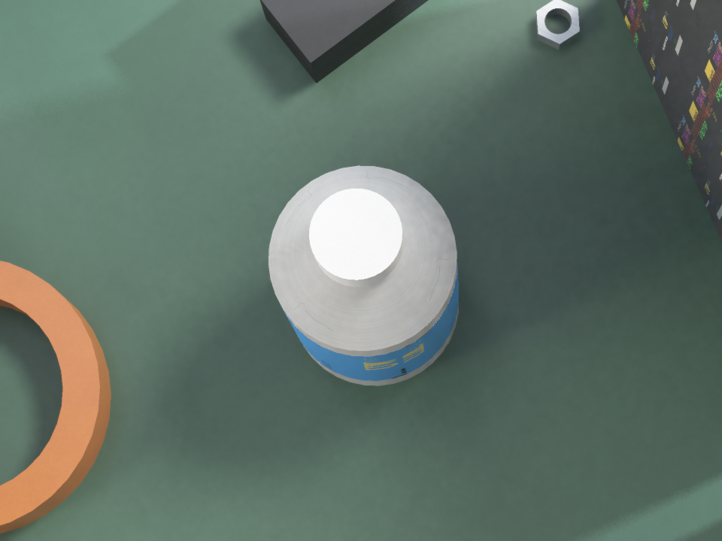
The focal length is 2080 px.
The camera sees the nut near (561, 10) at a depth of eighty-one centimetres.
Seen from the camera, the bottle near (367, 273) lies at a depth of sixty-six centimetres.
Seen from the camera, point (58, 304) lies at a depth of seventy-eight centimetres.
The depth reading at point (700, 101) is seventy-three centimetres.
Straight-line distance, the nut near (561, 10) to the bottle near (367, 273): nineteen centimetres.
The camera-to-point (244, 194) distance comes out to eighty-one centimetres.
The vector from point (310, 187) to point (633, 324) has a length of fifteen centimetres.
